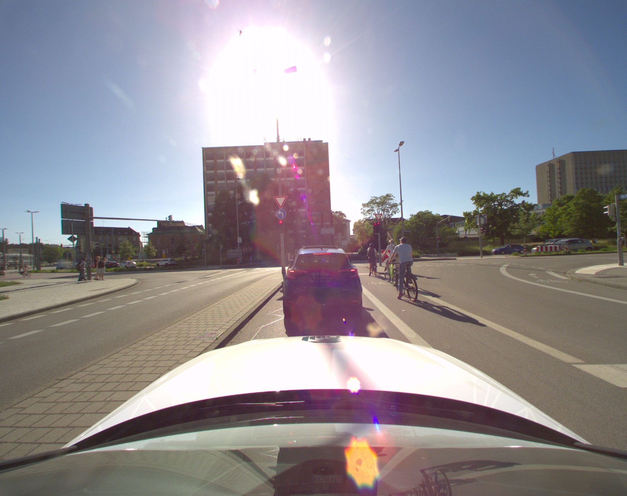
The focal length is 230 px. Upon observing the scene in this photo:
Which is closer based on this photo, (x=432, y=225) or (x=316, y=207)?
(x=432, y=225)

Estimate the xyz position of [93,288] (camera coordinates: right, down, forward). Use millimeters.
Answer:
(-12179, 2241, 12729)

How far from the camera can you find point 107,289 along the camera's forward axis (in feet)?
38.8

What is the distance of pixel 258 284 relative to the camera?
9.35 meters

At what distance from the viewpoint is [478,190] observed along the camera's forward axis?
151 ft

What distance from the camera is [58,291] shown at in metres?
12.5

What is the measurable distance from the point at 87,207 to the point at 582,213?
75600 millimetres

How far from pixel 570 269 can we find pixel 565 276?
248 cm

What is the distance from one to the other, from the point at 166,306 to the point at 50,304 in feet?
16.2

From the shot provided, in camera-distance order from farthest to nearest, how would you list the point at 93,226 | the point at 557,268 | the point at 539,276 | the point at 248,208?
1. the point at 248,208
2. the point at 93,226
3. the point at 557,268
4. the point at 539,276

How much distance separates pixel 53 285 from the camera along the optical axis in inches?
606

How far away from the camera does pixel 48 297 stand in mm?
10212

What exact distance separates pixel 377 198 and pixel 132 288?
62582 millimetres

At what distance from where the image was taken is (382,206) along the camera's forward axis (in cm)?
7205

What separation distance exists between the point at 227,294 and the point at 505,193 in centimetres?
5700

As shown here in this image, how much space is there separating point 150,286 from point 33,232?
7645 centimetres

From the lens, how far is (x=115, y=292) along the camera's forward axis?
438 inches

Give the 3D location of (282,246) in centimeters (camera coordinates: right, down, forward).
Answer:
(-796, -3, 5286)

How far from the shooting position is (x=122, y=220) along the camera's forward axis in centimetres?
2193

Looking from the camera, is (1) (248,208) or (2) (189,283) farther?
(1) (248,208)

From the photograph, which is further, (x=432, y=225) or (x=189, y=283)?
(x=432, y=225)

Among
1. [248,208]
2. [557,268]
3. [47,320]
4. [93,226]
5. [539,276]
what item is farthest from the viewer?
[248,208]

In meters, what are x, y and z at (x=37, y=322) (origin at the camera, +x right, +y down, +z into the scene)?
(-7.15, 1.90, 5.97)
